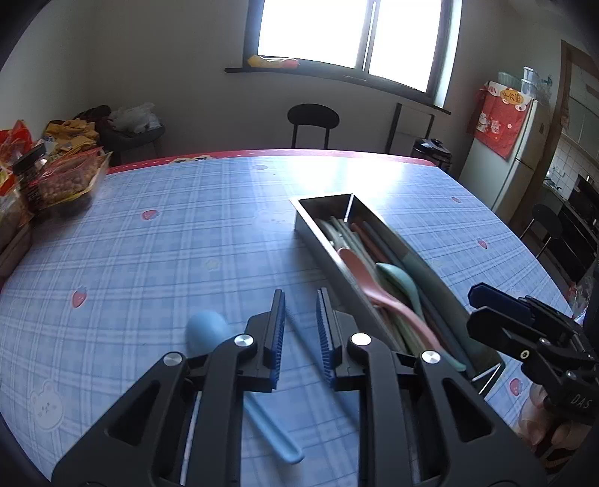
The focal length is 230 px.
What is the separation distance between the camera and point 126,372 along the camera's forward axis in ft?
0.422

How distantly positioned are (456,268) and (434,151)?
113.4 cm

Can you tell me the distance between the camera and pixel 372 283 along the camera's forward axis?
0.717ft

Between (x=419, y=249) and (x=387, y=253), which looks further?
(x=419, y=249)

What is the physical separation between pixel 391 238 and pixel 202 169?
1.149 feet

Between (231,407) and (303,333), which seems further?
(303,333)

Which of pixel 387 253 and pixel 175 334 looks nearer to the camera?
pixel 175 334

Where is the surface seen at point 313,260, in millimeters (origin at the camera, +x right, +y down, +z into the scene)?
(16, 22, 257)

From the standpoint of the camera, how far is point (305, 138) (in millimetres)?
1170

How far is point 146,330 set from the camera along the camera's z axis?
164 mm

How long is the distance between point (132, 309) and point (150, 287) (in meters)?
0.032

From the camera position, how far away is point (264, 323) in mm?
92

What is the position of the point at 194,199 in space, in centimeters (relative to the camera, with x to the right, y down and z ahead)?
(-16.0, -6.2, 32.1)

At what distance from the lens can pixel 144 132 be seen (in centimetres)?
71.1

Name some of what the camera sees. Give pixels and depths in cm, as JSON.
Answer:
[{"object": "blue spoon", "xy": [210, 332], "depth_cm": 16.0}, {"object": "table", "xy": [169, 232], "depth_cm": 26.2}]

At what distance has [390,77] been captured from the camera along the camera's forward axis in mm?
1191

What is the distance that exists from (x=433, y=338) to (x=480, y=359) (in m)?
0.064

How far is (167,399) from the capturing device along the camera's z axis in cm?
4.5
